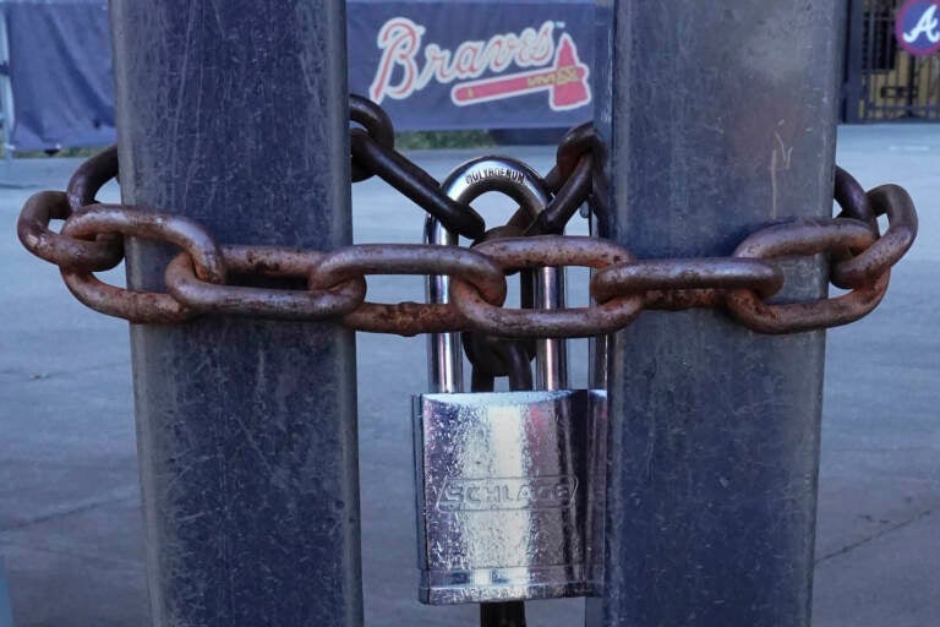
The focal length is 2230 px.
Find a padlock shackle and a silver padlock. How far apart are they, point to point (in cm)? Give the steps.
Padlock shackle: pixel (545, 278), depth ≈ 70.6 cm
Silver padlock: pixel (506, 456), depth ≈ 64.2 cm
Difference in the image plane ≈ 5.4 cm
Depth difference = 70.6 - 64.2 = 6.4 cm
Distance = √(difference in the image plane² + depth difference²) = √(5.4² + 6.4²) = 8.4 cm
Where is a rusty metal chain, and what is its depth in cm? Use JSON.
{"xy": [470, 268], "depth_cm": 56.3}
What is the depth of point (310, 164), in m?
0.568
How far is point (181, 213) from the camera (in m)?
0.570
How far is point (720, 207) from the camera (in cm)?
57.7
